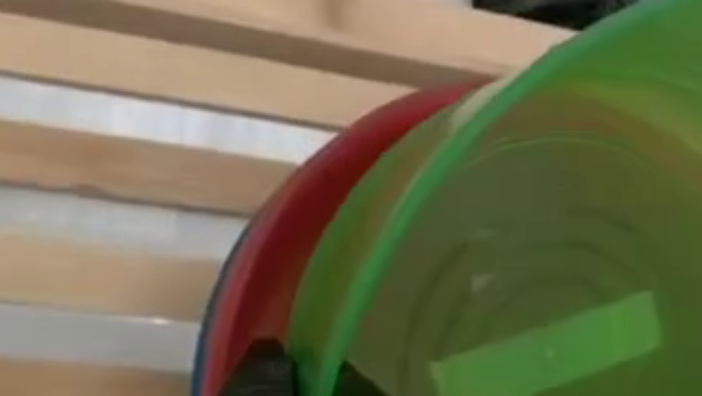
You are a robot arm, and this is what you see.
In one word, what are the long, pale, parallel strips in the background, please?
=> Slats
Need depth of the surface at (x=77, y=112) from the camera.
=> The surface at (x=77, y=112) sits about 341 millimeters away.
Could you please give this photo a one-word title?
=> Nested
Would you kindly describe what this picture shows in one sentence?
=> A translucent green bowl-like container is nested with a red one and a dark blue-edged one, in front of light wooden slats.
